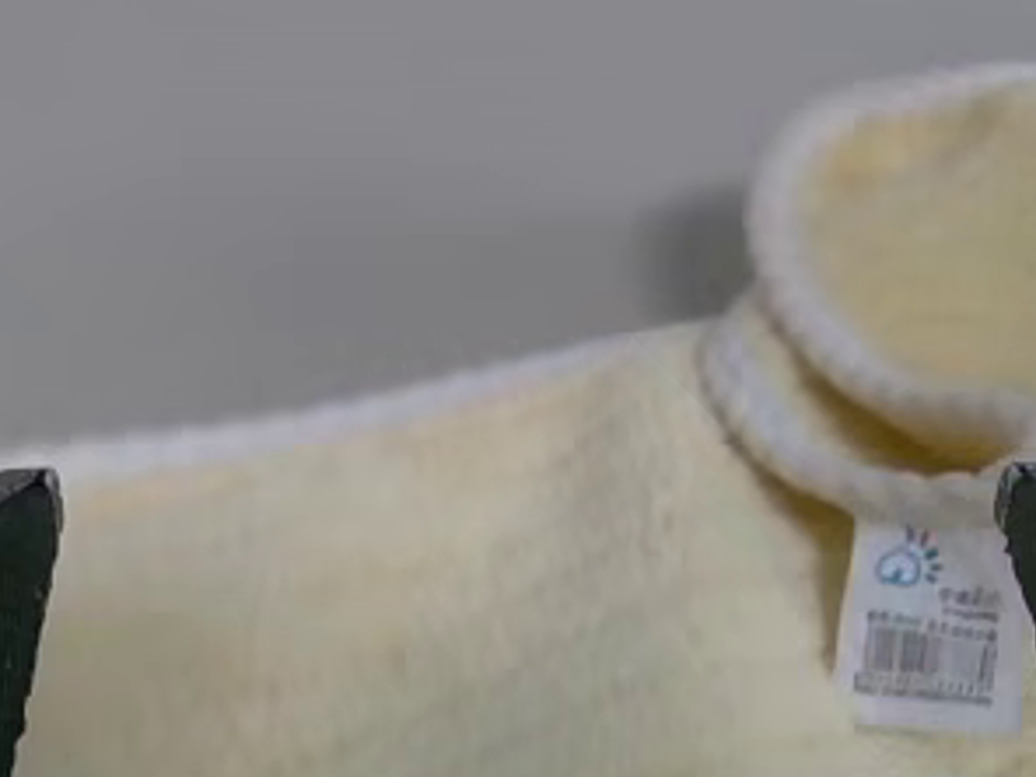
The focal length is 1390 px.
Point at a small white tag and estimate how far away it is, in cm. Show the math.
Location: (929, 624)
Endpoints: (926, 730), (937, 531)
Span in the image = sqrt((937 - 926)^2 + (730 - 531)^2) = 199 px
Actual span: about 2.9 cm
Distance = focal length * actual span / span in the image = 1390 * 2.9 / 199 = 20.3 cm
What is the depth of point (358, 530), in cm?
20.8
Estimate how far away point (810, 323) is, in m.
0.231
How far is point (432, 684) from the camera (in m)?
0.191
